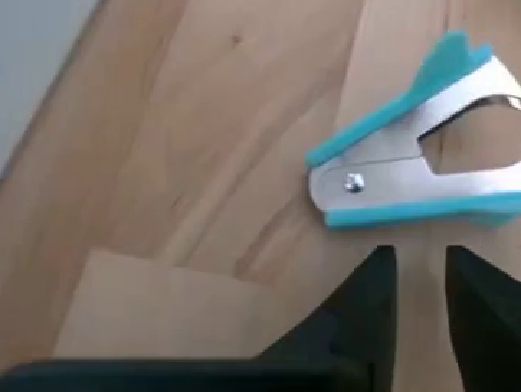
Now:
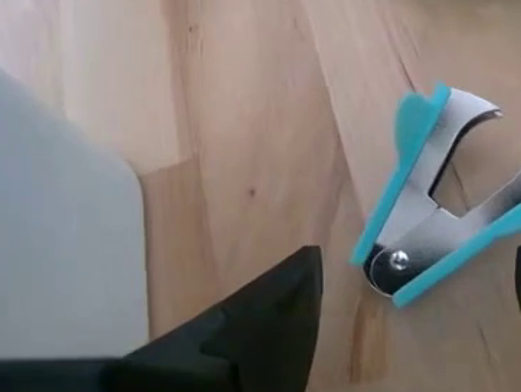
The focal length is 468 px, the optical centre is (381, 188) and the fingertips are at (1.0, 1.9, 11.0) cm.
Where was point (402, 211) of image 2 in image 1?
[383, 139]
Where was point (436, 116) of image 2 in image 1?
[470, 70]
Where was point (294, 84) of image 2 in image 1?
out of view
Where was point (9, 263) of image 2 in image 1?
out of view
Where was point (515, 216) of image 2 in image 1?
[490, 200]
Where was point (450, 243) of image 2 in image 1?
[413, 193]
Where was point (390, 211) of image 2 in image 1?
[373, 132]
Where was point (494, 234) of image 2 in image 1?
[460, 206]
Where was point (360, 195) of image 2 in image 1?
[342, 106]
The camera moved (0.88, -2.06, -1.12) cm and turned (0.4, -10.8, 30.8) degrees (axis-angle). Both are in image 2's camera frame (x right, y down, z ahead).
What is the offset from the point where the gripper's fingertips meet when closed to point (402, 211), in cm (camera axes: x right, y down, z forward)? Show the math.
Same point in image 1: (383, 139)
Lens distortion: small
Corrected for the turn = (383, 139) rotated by (-0.4, 10.8, -30.8) degrees = (443, 124)
Shift in y = 124 - 211 = -87 px
Pixels from centre = 124 - 188 = -64 px
Depth = (focal length × move down - pixels from centre × move ahead) / shift = (468 × (-2.06) - (-64) × (-1.12)) / (-87) = (-964.08 - 71.68) / (-87) = -1035.76 / (-87) = 11.9 cm
Right of the camera = (x - centre x) × depth / focal length = (402 - 381) × 11.9 / 468 = 0.5 cm
Down from the camera = (y - centre y) × depth / focal length = (211 - 188) × 11.9 / 468 = 0.6 cm
Offset = (right, down, depth) - fingertips = (0.5, 0.6, 11.9) - (1.0, 1.9, 11.0) = (-0.5, -1.3, 0.9) cm
Between the fingers? maybe
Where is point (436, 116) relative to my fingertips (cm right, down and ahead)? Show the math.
Same point in image 1: (470, 70)
Lens distortion: small
Corrected for the turn = (470, 70) rotated by (-0.4, 10.8, -30.8) degrees = (484, 15)
Shift in y = 15 - 116 = -101 px
Pixels from centre = 15 - 188 = -173 px
Depth = (focal length × move down - pixels from centre × move ahead) / shift = (468 × (-2.06) - (-173) × (-1.12)) / (-101) = (-964.08 - 193.76) / (-101) = -1157.84 / (-101) = 11.5 cm
Right of the camera = (x - centre x) × depth / focal length = (436 - 381) × 11.5 / 468 = 1.4 cm
Down from the camera = (y - centre y) × depth / focal length = (116 - 188) × 11.5 / 468 = -1.8 cm
Offset = (right, down, depth) - fingertips = (1.4, -1.8, 11.5) - (1.0, 1.9, 11.0) = (0.4, -3.7, 0.5) cm
Between the fingers? no
